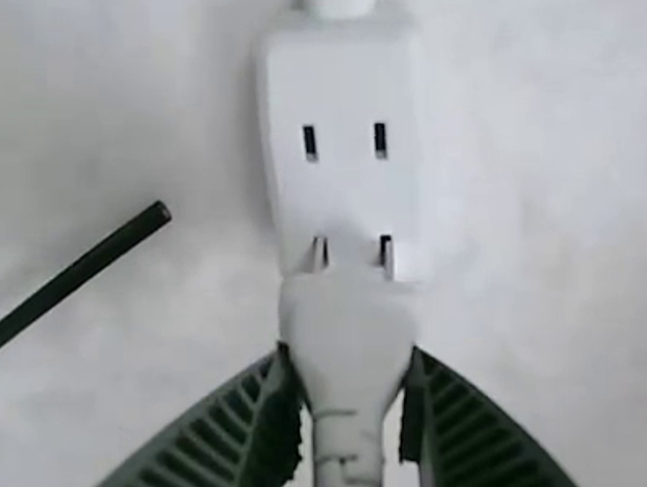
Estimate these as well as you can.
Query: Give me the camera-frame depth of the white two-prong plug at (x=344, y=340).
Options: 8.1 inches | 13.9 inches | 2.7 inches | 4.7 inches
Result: 4.7 inches
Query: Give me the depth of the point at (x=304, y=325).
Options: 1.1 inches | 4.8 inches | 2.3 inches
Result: 4.8 inches
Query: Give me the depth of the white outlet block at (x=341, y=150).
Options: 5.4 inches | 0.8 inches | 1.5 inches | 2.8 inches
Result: 5.4 inches
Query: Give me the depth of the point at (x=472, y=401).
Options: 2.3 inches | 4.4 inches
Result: 4.4 inches
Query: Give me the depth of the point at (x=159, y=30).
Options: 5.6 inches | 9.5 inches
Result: 5.6 inches
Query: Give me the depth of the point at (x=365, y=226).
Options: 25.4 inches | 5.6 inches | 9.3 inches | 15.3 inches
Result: 5.6 inches
